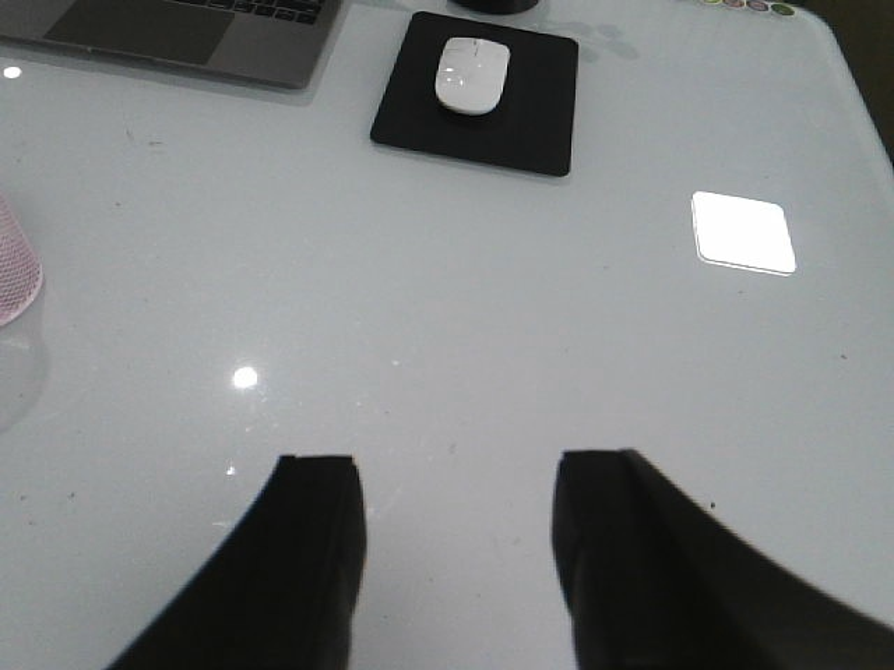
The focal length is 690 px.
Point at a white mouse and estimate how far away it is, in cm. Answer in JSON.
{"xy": [470, 77], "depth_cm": 58.4}
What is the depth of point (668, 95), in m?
0.64
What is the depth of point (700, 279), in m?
0.50
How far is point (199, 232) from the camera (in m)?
0.48
